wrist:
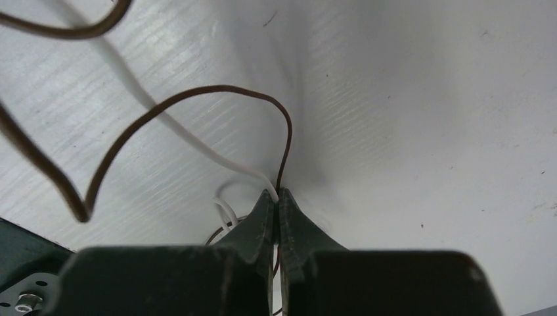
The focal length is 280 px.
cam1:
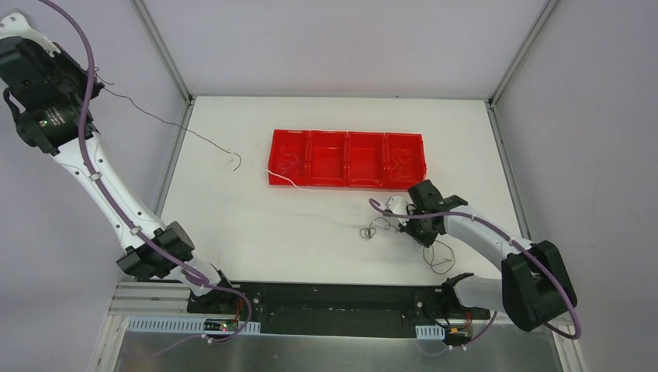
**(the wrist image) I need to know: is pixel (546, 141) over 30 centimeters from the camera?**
no

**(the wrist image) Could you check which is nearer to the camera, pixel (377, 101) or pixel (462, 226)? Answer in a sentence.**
Between pixel (462, 226) and pixel (377, 101), the nearer to the camera turns out to be pixel (377, 101).

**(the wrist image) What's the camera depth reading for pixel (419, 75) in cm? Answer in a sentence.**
The distance from the camera to pixel (419, 75) comes out to 11.7 centimeters.

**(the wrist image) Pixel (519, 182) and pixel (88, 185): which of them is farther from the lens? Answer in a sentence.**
Out of pixel (519, 182) and pixel (88, 185), the one further from the camera is pixel (519, 182).

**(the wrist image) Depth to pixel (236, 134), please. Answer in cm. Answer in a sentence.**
The z-distance from the camera to pixel (236, 134) is 12.7 centimeters.

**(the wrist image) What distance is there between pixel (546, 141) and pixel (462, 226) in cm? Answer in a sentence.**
The direct distance between pixel (546, 141) and pixel (462, 226) works out to 6.9 centimeters.

